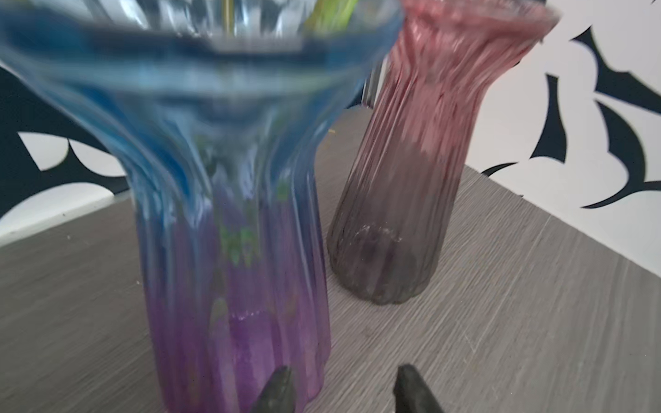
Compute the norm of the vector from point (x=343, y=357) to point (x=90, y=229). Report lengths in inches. 10.0 inches
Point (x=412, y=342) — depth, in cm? 25.2 centimeters
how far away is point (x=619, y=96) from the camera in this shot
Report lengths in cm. 35.6 centimeters
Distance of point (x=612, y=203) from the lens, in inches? 15.7 inches
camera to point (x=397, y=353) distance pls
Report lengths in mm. 244 millimeters
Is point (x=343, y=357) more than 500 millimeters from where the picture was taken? nope
